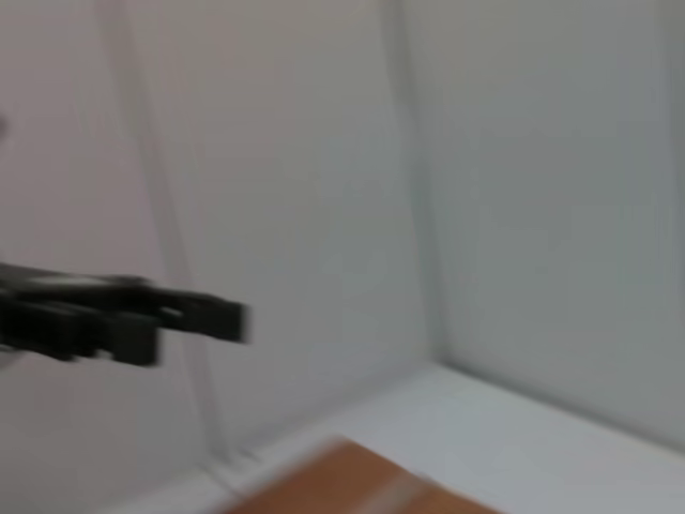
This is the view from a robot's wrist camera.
quick check: the point at (x=254, y=359) or the point at (x=632, y=280) closer to cam? Use a full sentence.
Of the point at (x=254, y=359) and the point at (x=632, y=280), the one in front from the camera's view is the point at (x=632, y=280).
Pick the nearer of the point at (x=75, y=35) and the point at (x=421, y=251). Use a full sentence.
Of the point at (x=421, y=251) and the point at (x=75, y=35), the one nearer the lens is the point at (x=75, y=35).
Depth estimate for the box located at (x=354, y=481), please. I need it in centimetres. Use a full sentence.
In camera coordinates, the box located at (x=354, y=481) has a depth of 74.6 cm.
What's the distance from my viewpoint to the point at (x=627, y=274)? I need it in centimetres. Use a full sentence.
The camera's distance to the point at (x=627, y=274) comes out to 76.9 cm.
Looking at this photo, what's the depth of the point at (x=155, y=39)? I need it in centimetres. Use a full sentence.
The distance between the lens and the point at (x=155, y=39) is 77.5 cm.
How far off is the point at (x=469, y=203) from whoever took this picture? I need it in centimetres. Use a full sentence.
The image puts the point at (x=469, y=203) at a depth of 94.5 cm.
